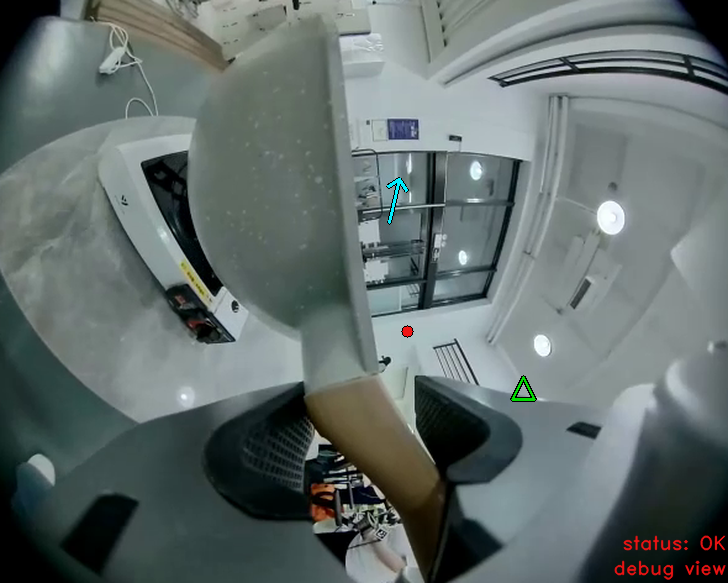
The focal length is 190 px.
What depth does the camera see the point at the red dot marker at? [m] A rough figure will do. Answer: 4.2
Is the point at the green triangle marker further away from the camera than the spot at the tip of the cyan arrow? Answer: Yes.
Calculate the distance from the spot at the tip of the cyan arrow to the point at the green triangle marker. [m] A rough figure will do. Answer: 5.3
